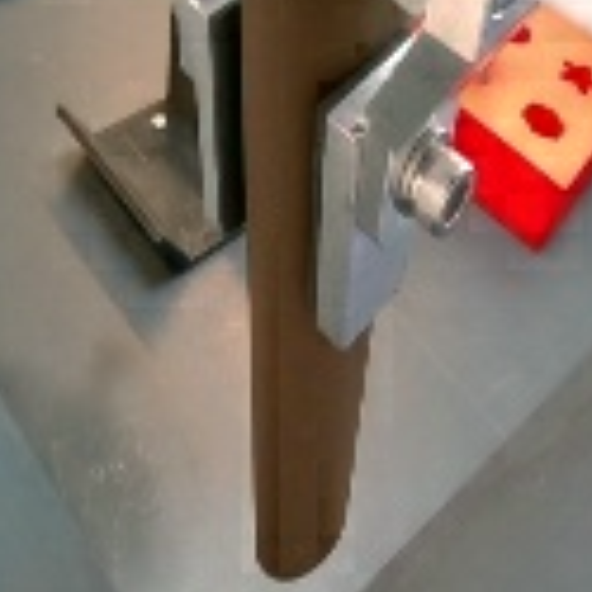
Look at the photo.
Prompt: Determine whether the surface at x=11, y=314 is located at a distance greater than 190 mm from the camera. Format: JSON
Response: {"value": true}

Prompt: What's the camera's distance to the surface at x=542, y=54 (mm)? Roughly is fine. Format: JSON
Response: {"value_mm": 643}

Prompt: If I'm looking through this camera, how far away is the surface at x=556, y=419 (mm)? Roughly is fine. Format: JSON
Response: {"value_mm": 469}

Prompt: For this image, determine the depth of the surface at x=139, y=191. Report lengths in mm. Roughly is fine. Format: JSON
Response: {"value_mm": 533}

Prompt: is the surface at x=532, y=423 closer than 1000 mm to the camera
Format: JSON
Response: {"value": true}

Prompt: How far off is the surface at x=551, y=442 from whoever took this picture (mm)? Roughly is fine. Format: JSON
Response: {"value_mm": 445}

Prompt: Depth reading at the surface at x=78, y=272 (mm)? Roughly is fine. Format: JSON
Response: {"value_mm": 492}

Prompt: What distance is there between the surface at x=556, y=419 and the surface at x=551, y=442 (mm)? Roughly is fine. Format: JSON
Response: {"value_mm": 28}

